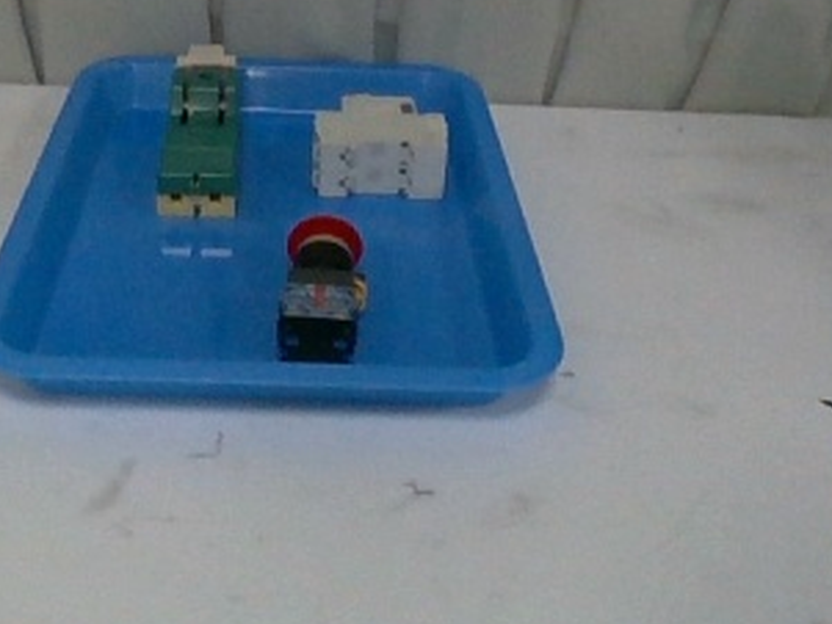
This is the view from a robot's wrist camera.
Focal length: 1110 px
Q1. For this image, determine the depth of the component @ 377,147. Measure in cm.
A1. 62.5

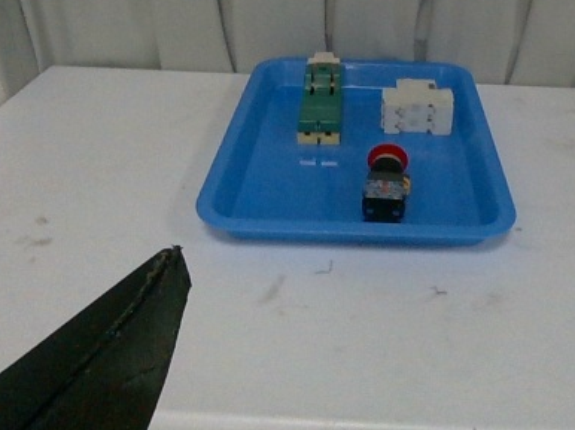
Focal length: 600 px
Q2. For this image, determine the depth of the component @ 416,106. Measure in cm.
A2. 62.7

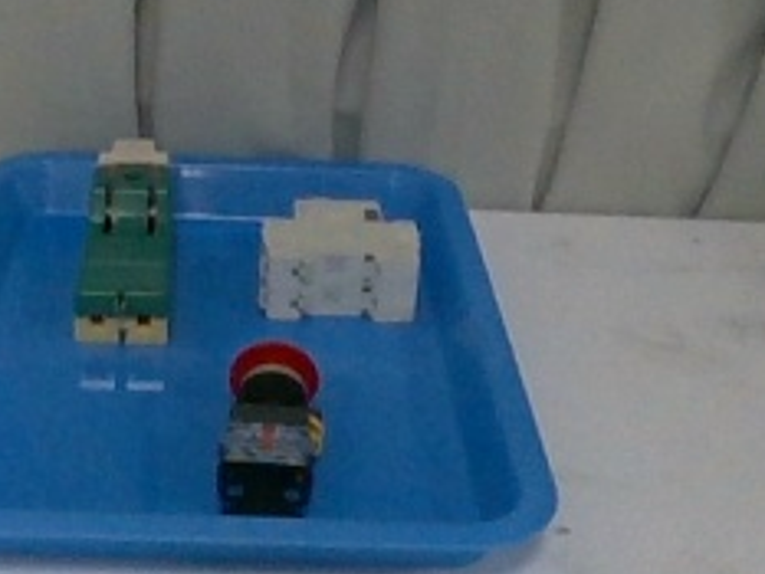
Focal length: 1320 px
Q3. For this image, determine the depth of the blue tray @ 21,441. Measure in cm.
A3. 55.1

